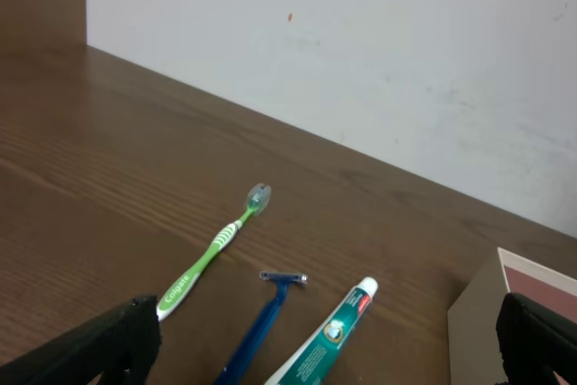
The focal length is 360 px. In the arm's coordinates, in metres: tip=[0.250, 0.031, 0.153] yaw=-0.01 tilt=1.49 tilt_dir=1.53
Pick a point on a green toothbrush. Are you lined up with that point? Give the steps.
Green toothbrush: pixel (258, 197)
Spot straight below the gripper: below the picture
Gap right in the picture ≈ -0.025 m
Gap up in the picture ≈ 0.268 m
Picture right, in the arm's axes = (cos(yaw), sin(yaw)) = (cos(-0.01), sin(-0.01)) = (1.000, -0.010)
Picture up, in the arm's axes = (-sin(yaw), cos(yaw)) = (0.010, 1.000)
Move = gap right * picture right + gap up * picture up = -0.025 * (1.000, -0.010) + 0.268 * (0.010, 1.000) = (-0.022, 0.268) m
New position = tip + move = (0.250, 0.031) + (-0.022, 0.268) = (0.228, 0.299) m
Length of the move = sqrt((-0.022)^2 + 0.268^2) = 0.269 m
Lined up (within 0.02 m)? 0.269 >= 0.02, so no
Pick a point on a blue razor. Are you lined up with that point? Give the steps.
Blue razor: pixel (236, 368)
Spot straight below the gripper: below the picture
Gap right in the picture ≈ -0.006 m
Gap up in the picture ≈ 0.080 m
Picture right, in the arm's axes = (cos(yaw), sin(yaw)) = (cos(-0.01), sin(-0.01)) = (1.000, -0.010)
Picture up, in the arm's axes = (-sin(yaw), cos(yaw)) = (0.010, 1.000)
Move = gap right * picture right + gap up * picture up = -0.006 * (1.000, -0.010) + 0.080 * (0.010, 1.000) = (-0.005, 0.080) m
New position = tip + move = (0.250, 0.031) + (-0.005, 0.080) = (0.245, 0.111) m
Length of the move = sqrt((-0.005)^2 + 0.080^2) = 0.080 m
Lined up (within 0.02 m)? 0.080 >= 0.02, so no
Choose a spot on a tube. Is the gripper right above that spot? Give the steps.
Tube: pixel (328, 336)
Spot straight below the gripper: below the picture
Gap right in the picture ≈ 0.057 m
Gap up in the picture ≈ 0.112 m
Picture right, in the arm's axes = (cos(yaw), sin(yaw)) = (cos(-0.01), sin(-0.01)) = (1.000, -0.010)
Picture up, in the arm's axes = (-sin(yaw), cos(yaw)) = (0.010, 1.000)
Move = gap right * picture right + gap up * picture up = 0.057 * (1.000, -0.010) + 0.112 * (0.010, 1.000) = (0.058, 0.111) m
New position = tip + move = (0.250, 0.031) + (0.058, 0.111) = (0.308, 0.142) m
Length of the move = sqrt(0.058^2 + 0.111^2) = 0.125 m
Lined up (within 0.02 m)? 0.125 >= 0.02, so no
